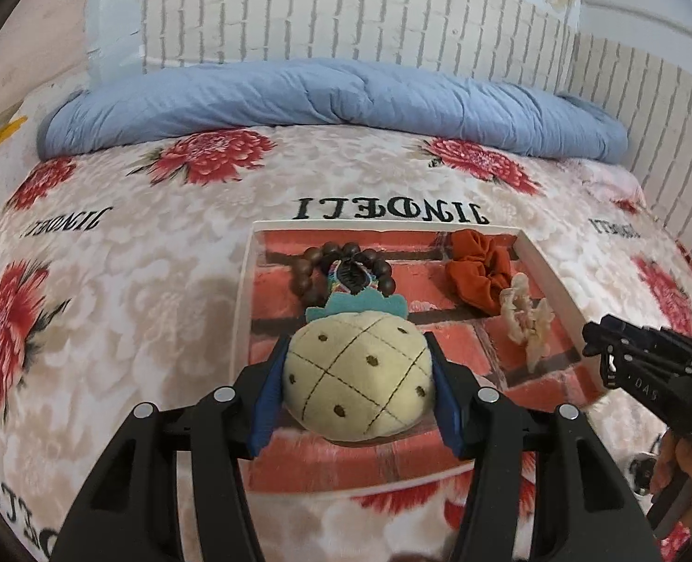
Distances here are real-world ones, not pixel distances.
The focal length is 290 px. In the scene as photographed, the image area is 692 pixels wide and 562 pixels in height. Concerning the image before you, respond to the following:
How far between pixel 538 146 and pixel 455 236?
663 millimetres

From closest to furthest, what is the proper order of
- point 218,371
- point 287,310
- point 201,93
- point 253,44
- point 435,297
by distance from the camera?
point 218,371 → point 287,310 → point 435,297 → point 201,93 → point 253,44

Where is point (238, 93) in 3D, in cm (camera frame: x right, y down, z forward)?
(-24.6, -41.7, 51.1)

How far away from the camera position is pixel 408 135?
2.018 feet

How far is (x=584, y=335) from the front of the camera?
175 millimetres

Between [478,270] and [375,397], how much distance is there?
211 millimetres

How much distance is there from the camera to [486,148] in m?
0.639

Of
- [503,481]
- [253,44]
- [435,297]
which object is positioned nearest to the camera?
[503,481]

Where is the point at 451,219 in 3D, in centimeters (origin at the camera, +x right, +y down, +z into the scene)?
(14.5, -8.5, 37.2)

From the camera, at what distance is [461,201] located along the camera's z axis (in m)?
0.408

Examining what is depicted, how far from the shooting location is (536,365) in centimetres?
22.1

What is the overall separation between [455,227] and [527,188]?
12.93 inches

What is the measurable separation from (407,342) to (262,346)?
0.148 metres

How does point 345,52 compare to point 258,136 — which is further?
point 345,52

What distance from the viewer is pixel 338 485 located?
14.9 cm

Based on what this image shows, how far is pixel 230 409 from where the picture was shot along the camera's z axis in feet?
0.233

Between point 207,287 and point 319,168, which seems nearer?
point 207,287

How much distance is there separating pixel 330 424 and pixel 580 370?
0.286 m

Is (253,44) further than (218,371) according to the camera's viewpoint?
Yes

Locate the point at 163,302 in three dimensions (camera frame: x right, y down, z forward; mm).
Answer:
(-171, 22, 229)

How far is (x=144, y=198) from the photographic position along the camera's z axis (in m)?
0.349

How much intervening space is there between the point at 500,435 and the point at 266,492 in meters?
0.156

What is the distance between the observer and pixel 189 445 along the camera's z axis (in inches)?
2.51
